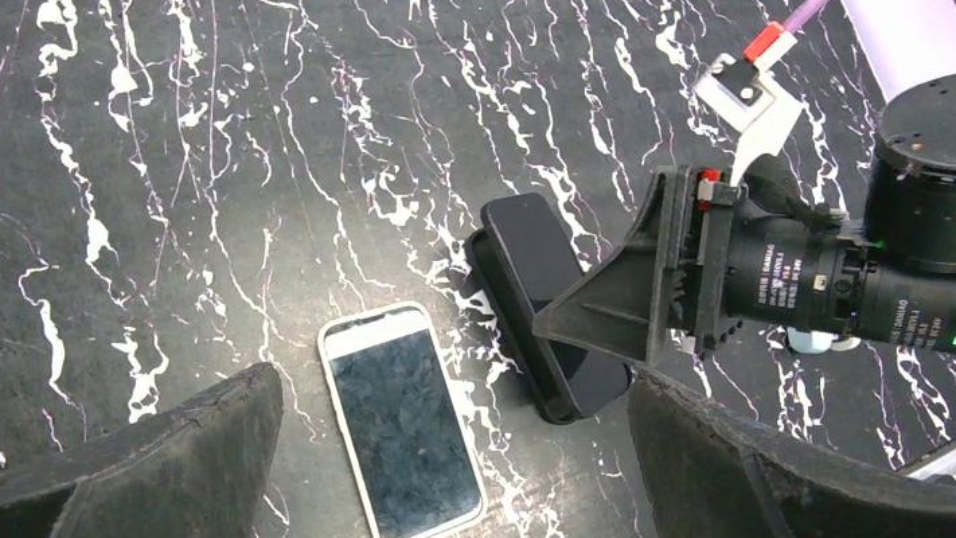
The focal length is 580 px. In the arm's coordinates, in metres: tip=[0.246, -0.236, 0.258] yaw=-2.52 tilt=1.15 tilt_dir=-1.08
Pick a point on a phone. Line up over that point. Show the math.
Phone: pixel (400, 425)
Spot straight below the gripper: (348, 426)
Error right in the image ≈ 0.032 m
Error up in the image ≈ 0.002 m
Image right, in the arm's axes = (cos(yaw), sin(yaw)) = (cos(-2.52), sin(-2.52)) = (-0.813, -0.582)
Image up, in the arm's axes = (-sin(yaw), cos(yaw)) = (0.582, -0.813)
Move = error right × image right + error up × image up = 0.032 × (-0.813, -0.582) + 0.002 × (0.582, -0.813) = (-0.025, -0.020) m
New position = tip + move = (0.246, -0.236) + (-0.025, -0.020) = (0.221, -0.256) m
Distance to move = √((-0.025)² + (-0.020)²) = 0.032 m
Lined up to begin with (within 0.02 m)? 0.032 ≥ 0.02, so no
